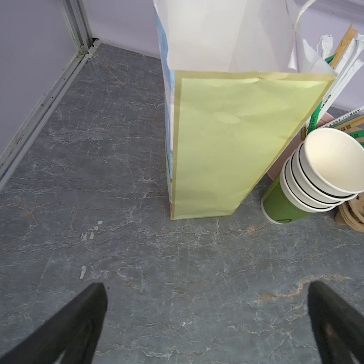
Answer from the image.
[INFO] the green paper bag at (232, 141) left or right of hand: right
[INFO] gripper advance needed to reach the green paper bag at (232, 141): 0.113 m
